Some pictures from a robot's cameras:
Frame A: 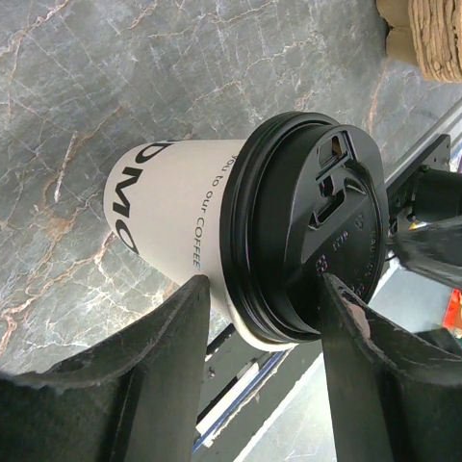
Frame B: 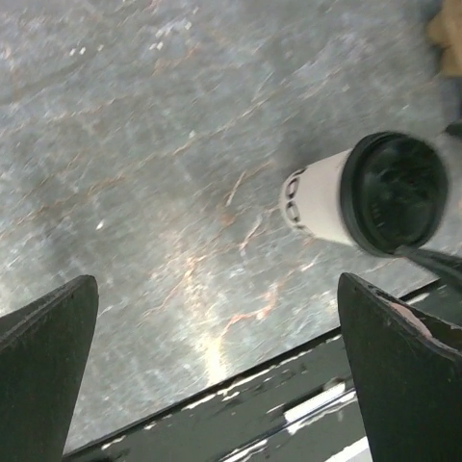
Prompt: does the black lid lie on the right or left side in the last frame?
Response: Right

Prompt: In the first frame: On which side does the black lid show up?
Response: Right

